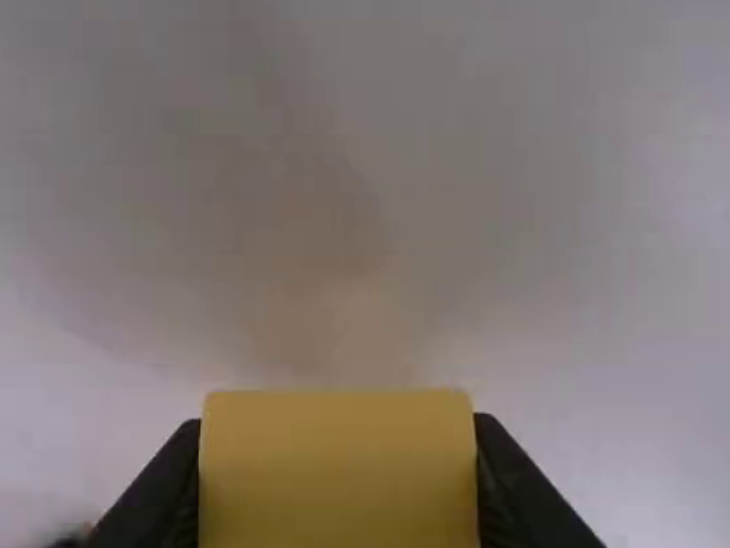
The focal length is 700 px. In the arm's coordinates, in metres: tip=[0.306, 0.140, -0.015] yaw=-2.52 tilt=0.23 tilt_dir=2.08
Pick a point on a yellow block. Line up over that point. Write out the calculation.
Yellow block: at (299, 530)
Going straight down, the gripper lands at: (352, 323)
Offset right in the image ≈ -0.004 m
Offset up in the image ≈ 0.024 m (measured parallel to the ground, though from here the point appears below the landing spot)
Image right, in the arm's axes = (cos(yaw), sin(yaw)) = (cos(-2.52), sin(-2.52)) = (-0.813, -0.582)
Image up, in the arm's axes = (-sin(yaw), cos(yaw)) = (0.582, -0.813)
Move = offset right × image right + offset up × image up = -0.004 × (-0.813, -0.582) + 0.024 × (0.582, -0.813) = (0.017, -0.017) m
New position = tip + move = (0.306, 0.140) + (0.017, -0.017) = (0.323, 0.123) m
Length of the move = √(0.017² + (-0.017)²) = 0.024 m
Lined up to begin with (within 0.02 m)? 0.024 ≥ 0.02, so no
